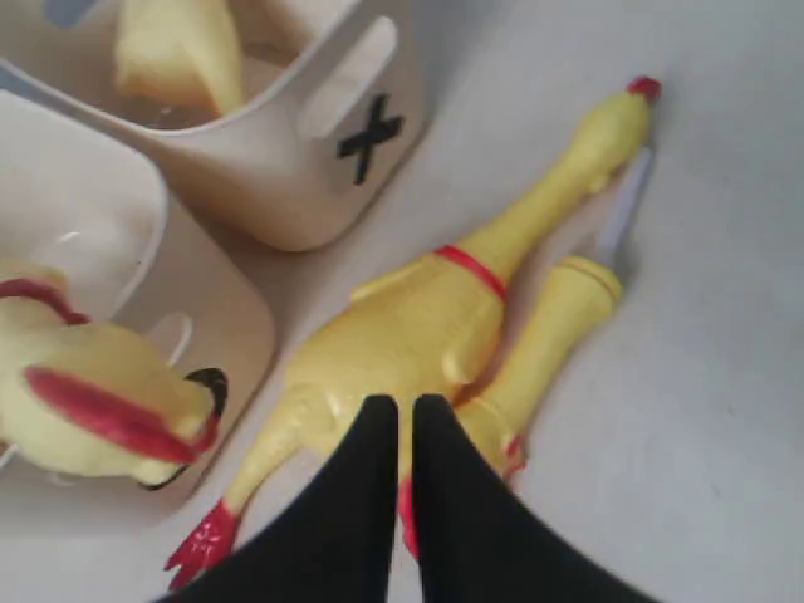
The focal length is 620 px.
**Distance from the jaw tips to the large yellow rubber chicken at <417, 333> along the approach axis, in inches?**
6.3 inches

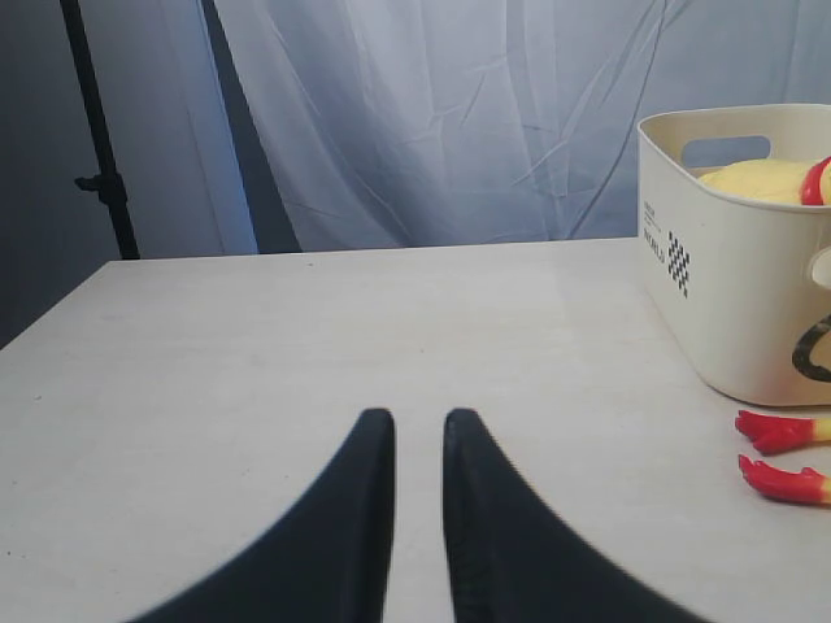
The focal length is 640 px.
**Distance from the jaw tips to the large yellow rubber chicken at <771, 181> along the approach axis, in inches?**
12.1 inches

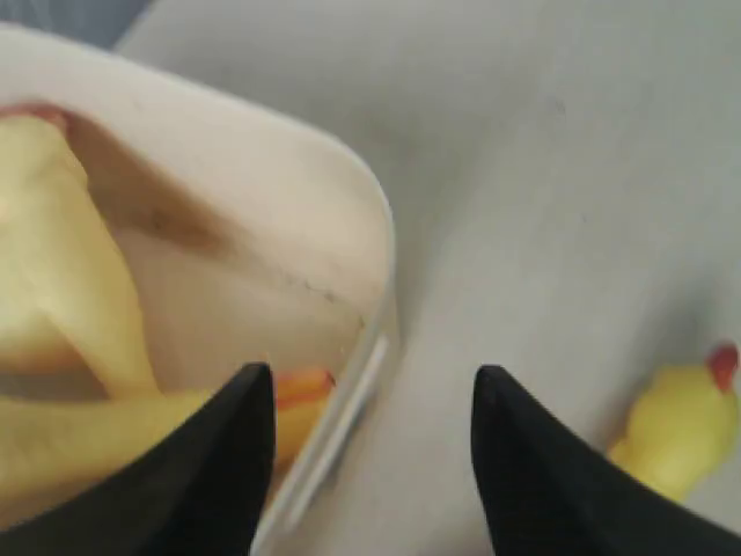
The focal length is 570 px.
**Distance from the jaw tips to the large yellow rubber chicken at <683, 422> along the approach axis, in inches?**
3.0 inches

